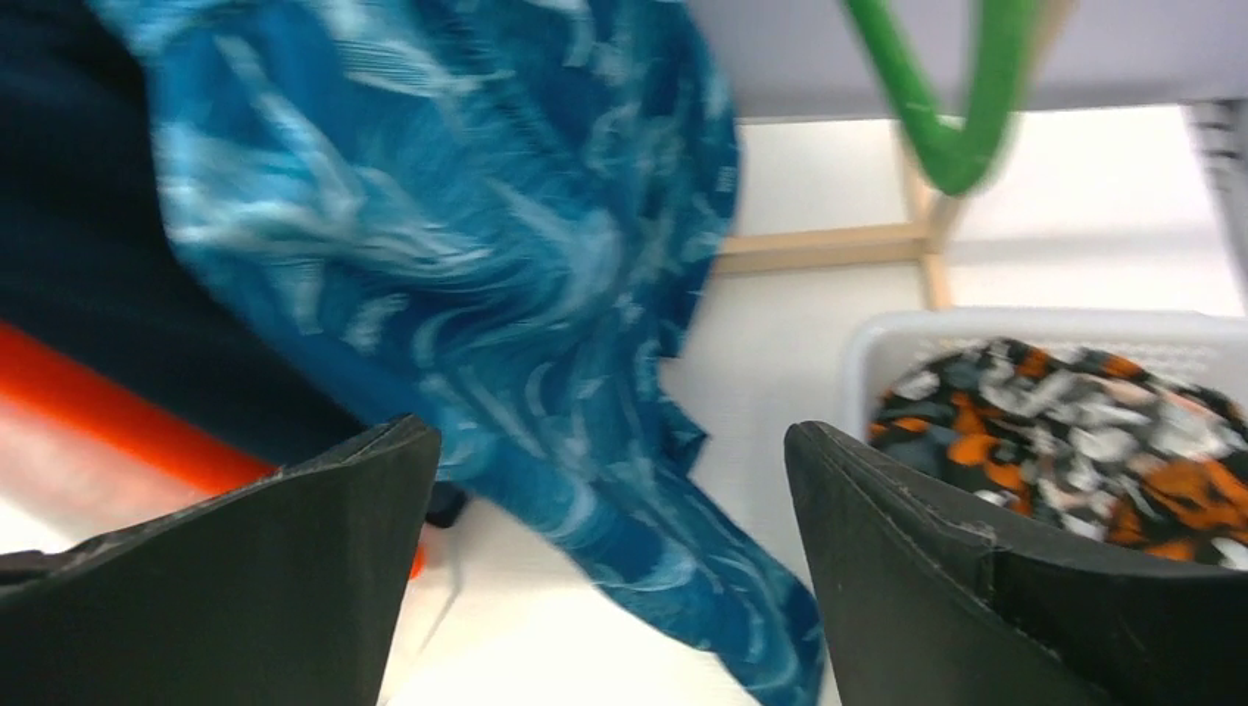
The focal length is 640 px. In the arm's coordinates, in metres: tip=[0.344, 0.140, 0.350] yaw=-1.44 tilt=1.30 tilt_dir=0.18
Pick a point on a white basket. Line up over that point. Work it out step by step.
White basket: pixel (1189, 346)
Where the gripper would land: (702, 568)
Gap right in the picture ≈ 0.297 m
Gap up in the picture ≈ 0.109 m
Picture right, in the arm's axes = (cos(yaw), sin(yaw)) = (cos(-1.44), sin(-1.44)) = (0.130, -0.991)
Picture up, in the arm's axes = (-sin(yaw), cos(yaw)) = (0.991, 0.130)
Move = gap right · picture right + gap up · picture up = 0.297 · (0.130, -0.991) + 0.109 · (0.991, 0.130) = (0.147, -0.280) m
Goal = tip + move = (0.344, 0.140) + (0.147, -0.280) = (0.491, -0.140) m
Length of the move = √(0.147² + (-0.280)²) = 0.316 m
Lined up before the move (within 0.02 m)? 0.316 ≥ 0.02, so no
